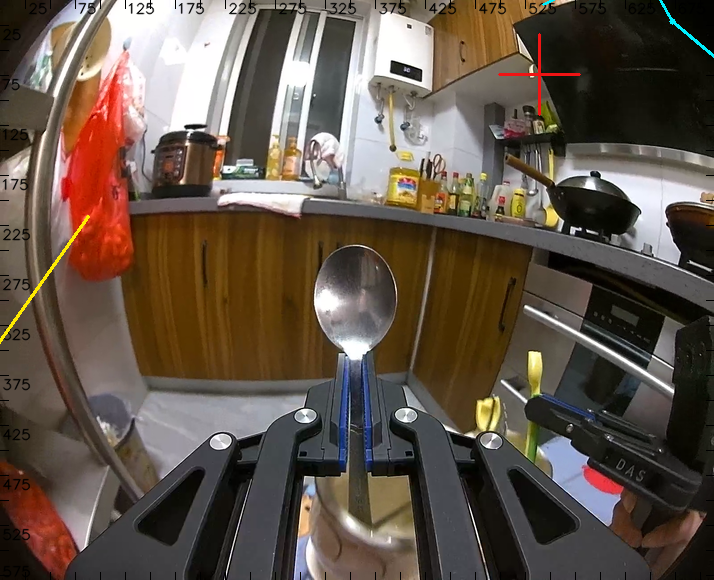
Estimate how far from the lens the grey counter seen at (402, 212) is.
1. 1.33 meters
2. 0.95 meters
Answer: 2
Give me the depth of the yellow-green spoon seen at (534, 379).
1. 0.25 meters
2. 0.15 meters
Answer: 2
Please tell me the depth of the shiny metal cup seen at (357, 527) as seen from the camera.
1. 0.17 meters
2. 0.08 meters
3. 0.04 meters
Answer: 2
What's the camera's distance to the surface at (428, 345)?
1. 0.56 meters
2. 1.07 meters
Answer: 2
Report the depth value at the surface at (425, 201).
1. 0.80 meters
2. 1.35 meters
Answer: 2
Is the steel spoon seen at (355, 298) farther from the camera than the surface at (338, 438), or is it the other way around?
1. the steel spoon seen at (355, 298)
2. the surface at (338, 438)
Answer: 1
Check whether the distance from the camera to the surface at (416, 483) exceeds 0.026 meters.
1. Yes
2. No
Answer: 1
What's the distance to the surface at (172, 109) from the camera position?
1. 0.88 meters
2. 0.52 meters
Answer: 1
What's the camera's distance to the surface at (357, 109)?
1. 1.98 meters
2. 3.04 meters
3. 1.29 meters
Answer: 3
